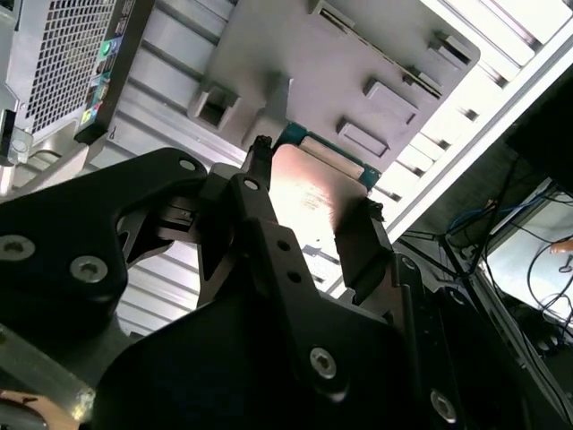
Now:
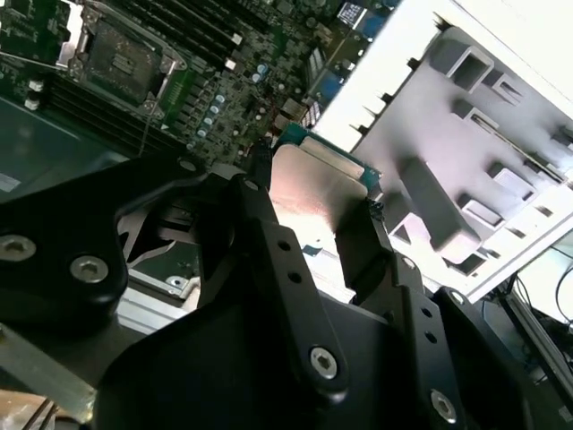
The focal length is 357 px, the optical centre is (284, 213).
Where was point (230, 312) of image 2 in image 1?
on the gripper
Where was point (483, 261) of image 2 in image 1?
hidden
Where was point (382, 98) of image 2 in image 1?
out of view
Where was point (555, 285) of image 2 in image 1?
[526, 269]
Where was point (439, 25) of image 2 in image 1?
out of view
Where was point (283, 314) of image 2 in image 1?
on the gripper
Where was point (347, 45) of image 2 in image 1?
out of view
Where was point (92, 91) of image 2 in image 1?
out of view
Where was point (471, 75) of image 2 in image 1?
out of view
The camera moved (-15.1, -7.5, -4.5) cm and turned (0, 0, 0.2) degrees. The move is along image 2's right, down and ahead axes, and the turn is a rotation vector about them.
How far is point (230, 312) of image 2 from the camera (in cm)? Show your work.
Match in image 1: it moves with the camera, so can't triangulate
Depth ≈ 7.3 cm
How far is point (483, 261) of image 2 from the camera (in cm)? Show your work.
Match in image 1: hidden, so can't triangulate
Depth ≈ 42.1 cm
